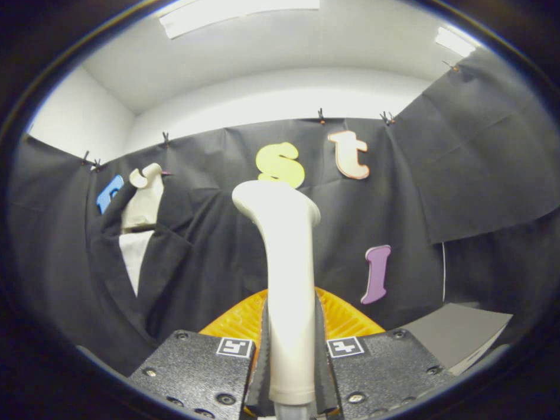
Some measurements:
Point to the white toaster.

Can't see any white toaster

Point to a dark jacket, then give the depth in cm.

column 147, row 275, 21.9 cm

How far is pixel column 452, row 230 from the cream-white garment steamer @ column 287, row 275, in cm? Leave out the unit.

80.5

